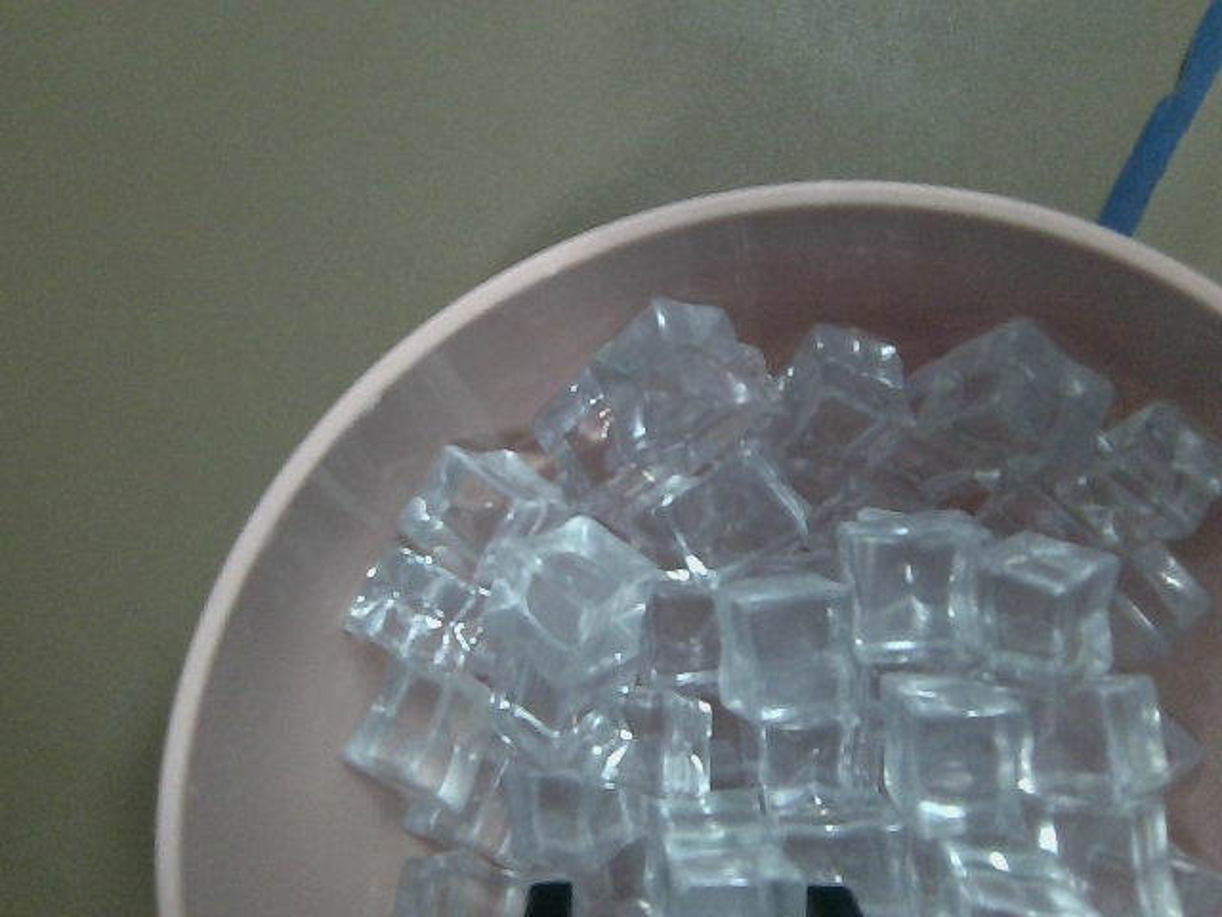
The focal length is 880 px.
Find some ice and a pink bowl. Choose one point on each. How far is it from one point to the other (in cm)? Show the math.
Ice: at (787, 673), depth ≈ 16.3 cm
Pink bowl: at (270, 831), depth ≈ 15.4 cm
Offset in the image plane ≈ 9.5 cm
Depth offset = 16.3 - 15.4 = 0.9 cm
Straight-line distance = sqrt(offset in the image plane^2 + depth offset^2) = sqrt(9.5^2 + 0.9^2) = 9.5 cm
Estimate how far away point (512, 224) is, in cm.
22.1
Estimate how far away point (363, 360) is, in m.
0.22
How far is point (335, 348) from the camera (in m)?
0.22
